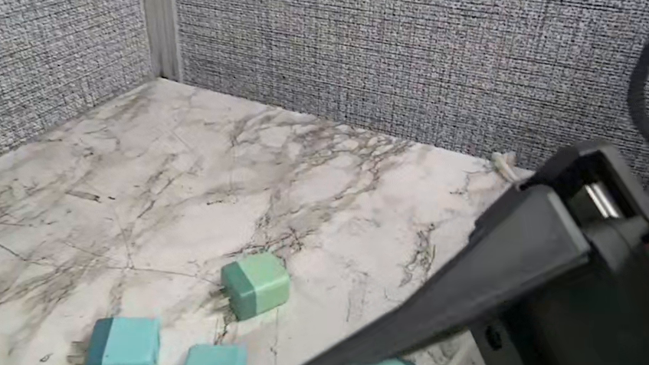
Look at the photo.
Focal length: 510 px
the light green plug at (257,282) grip opening: 4.9cm
